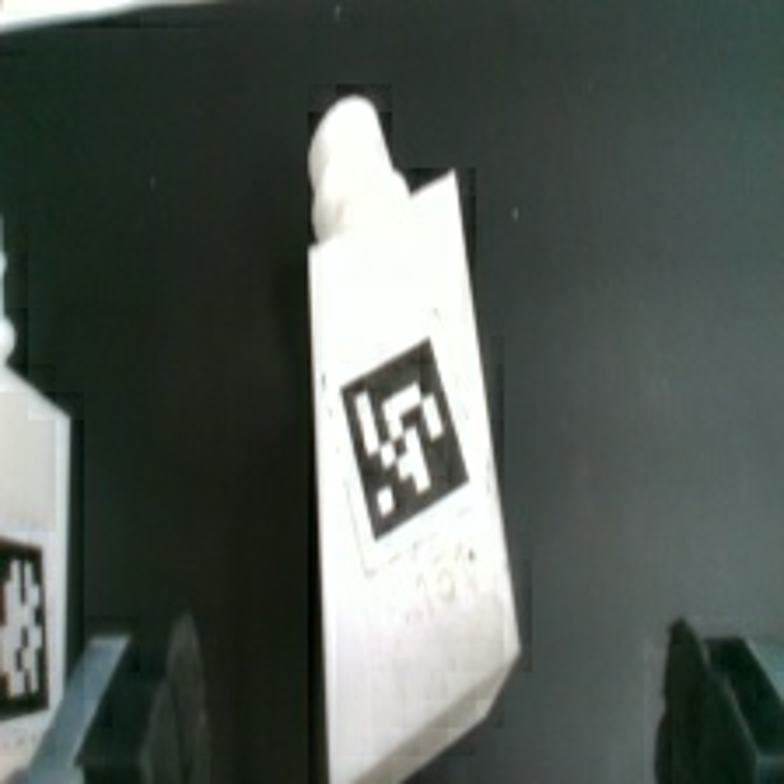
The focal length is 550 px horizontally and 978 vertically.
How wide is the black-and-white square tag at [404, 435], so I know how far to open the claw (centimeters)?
Roughly 1.9 cm.
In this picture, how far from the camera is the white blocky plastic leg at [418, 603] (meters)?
Roughly 0.098 m.
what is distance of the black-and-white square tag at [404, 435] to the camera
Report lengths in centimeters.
Roughly 10.6 cm.
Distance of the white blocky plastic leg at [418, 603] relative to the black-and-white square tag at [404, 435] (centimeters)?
Roughly 1.9 cm.
